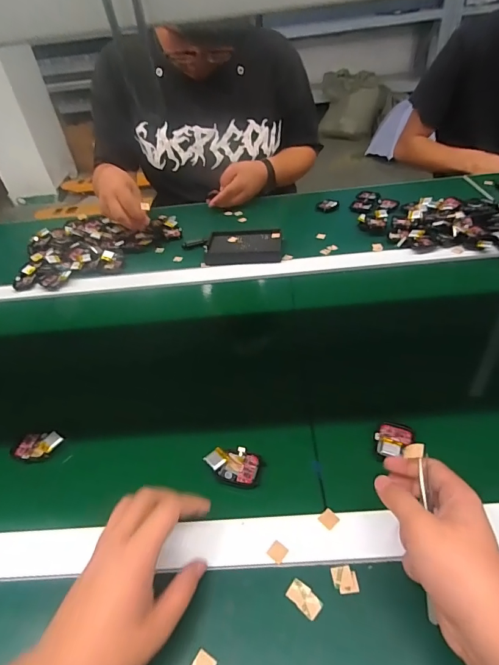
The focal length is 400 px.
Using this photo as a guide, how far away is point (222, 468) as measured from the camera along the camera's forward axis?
40.1 centimetres

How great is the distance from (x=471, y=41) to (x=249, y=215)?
73.3 centimetres

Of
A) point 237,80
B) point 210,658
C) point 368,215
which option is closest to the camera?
point 210,658

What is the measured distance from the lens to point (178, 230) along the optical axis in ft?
2.670

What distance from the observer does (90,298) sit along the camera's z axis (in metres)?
0.680

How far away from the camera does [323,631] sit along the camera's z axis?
0.302 m

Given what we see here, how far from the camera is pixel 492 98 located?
3.455ft

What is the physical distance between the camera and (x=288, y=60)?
87.4 centimetres

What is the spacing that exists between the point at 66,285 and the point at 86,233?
0.514 ft

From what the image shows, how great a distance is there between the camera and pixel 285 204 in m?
0.886

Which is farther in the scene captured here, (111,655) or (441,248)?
(441,248)

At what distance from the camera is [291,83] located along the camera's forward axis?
0.898 m

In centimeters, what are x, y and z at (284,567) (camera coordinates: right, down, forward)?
(2.9, 19.7, 33.4)

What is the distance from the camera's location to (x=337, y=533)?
35.0 centimetres

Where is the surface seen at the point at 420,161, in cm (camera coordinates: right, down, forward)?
(49.2, -49.4, 115.2)

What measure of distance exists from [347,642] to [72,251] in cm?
72.3

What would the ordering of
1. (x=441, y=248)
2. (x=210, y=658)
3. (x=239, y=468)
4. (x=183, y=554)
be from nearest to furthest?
1. (x=210, y=658)
2. (x=183, y=554)
3. (x=239, y=468)
4. (x=441, y=248)

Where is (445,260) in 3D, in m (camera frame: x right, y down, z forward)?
(0.332, -0.123, 0.677)

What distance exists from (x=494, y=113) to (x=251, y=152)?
68.2cm

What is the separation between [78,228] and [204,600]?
0.729m

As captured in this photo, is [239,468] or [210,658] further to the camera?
[239,468]

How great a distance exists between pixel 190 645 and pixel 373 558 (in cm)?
15.8

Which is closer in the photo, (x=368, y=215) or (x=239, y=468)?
(x=239, y=468)
